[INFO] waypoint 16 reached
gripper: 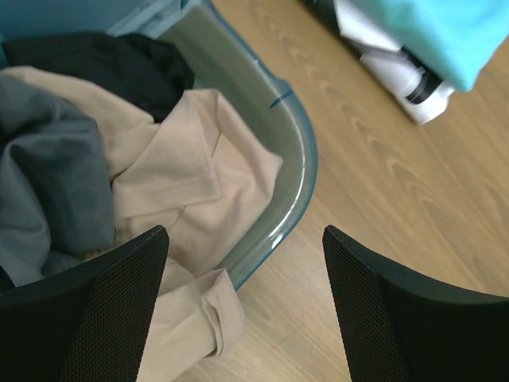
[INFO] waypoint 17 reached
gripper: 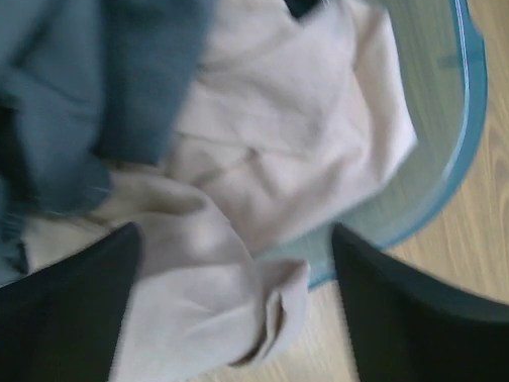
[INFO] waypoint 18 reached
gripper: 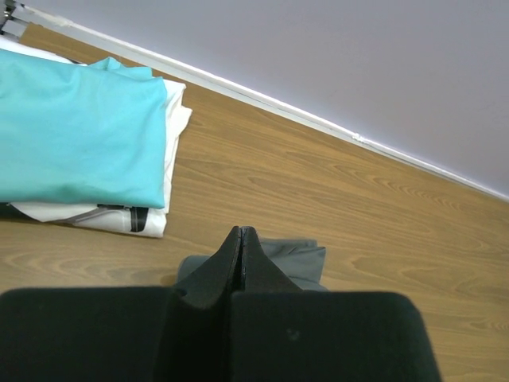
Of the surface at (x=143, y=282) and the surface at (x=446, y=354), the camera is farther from the surface at (x=446, y=354).
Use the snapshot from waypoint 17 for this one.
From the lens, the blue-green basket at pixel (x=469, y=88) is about 0.201 m away.
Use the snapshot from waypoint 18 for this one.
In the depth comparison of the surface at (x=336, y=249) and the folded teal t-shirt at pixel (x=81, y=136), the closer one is the folded teal t-shirt at pixel (x=81, y=136).
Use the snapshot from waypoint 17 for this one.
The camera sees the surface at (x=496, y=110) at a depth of 0.306 m.
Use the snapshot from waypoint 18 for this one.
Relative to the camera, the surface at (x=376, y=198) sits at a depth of 0.581 m.
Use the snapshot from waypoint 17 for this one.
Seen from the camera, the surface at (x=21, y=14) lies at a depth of 0.125 m.
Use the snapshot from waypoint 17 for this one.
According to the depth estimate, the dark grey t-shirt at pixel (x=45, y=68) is 0.135 m from the camera.
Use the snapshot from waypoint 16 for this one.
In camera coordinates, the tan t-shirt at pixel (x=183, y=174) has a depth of 0.230 m.
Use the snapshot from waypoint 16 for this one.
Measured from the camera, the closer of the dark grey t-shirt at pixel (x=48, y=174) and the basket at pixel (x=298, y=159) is the dark grey t-shirt.
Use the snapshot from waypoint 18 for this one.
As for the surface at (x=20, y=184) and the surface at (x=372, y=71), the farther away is the surface at (x=372, y=71).
